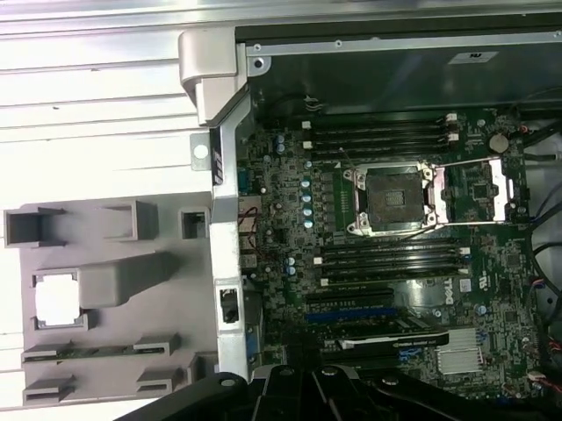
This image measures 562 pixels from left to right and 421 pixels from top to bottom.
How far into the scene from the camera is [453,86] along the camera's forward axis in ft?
1.02

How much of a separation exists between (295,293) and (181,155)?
190 mm

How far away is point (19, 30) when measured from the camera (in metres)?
0.38

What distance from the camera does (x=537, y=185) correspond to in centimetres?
37.9

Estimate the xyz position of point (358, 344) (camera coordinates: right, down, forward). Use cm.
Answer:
(6.4, 10.7, 28.5)

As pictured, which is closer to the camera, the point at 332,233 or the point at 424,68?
the point at 424,68

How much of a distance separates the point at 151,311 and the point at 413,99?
1.119 ft

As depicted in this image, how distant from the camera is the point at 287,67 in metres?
0.23

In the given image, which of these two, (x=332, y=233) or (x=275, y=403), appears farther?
(x=332, y=233)

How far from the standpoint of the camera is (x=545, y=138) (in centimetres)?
37.7

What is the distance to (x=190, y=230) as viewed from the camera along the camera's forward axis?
1.144 ft

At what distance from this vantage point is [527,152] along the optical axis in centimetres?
38.3

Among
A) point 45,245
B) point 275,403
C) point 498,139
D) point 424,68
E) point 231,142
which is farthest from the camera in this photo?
point 498,139

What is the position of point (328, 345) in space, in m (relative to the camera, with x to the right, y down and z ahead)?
(0.041, 0.111, 0.295)

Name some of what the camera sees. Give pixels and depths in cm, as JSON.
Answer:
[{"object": "cpu", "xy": [57, 299], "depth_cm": 34.6}]

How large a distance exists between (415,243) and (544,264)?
153 mm

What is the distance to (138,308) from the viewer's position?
1.188 feet

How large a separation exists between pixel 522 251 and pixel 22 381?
545 mm
